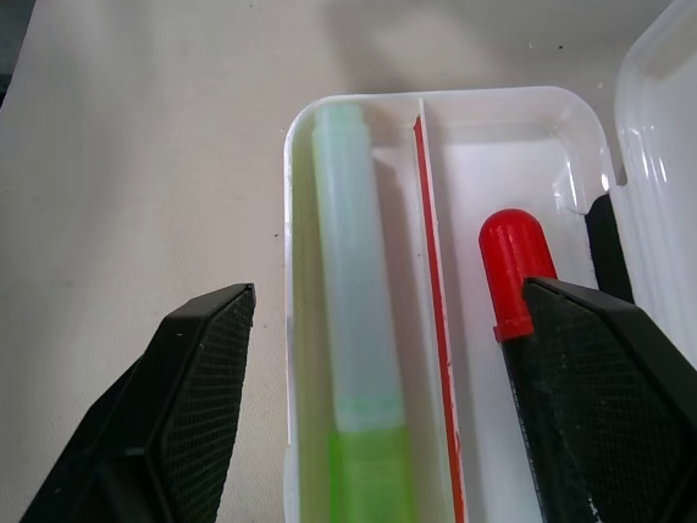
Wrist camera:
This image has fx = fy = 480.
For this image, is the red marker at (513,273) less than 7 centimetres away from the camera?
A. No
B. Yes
A
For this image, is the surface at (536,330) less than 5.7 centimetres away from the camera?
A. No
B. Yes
A
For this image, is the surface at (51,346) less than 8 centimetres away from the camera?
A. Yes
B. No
B
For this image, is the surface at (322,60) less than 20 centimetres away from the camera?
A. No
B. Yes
B
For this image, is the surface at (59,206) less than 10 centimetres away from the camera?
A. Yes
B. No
B
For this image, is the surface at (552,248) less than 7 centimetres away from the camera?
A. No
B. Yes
A
